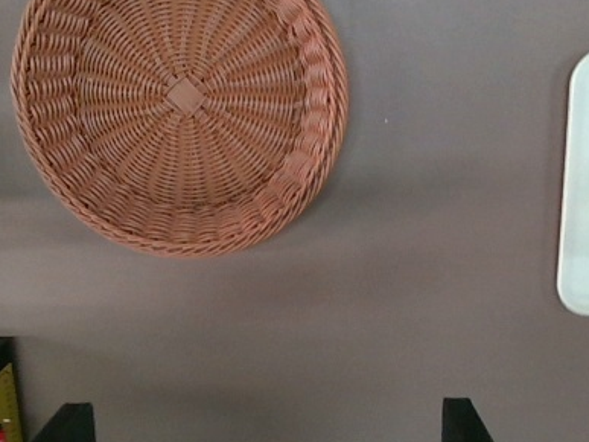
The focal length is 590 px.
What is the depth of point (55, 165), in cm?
53.5
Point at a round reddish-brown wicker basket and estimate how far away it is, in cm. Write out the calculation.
Pixel: (180, 86)
Edges: (12, 87), (346, 87)
Apparent size = 346 − 12 = 334 px
True size ≈ 29.0 cm
Depth = focal length × true size / apparent size = 590 × 29.0 / 334 = 51.2 cm
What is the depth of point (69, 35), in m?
0.532
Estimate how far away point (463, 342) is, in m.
0.617
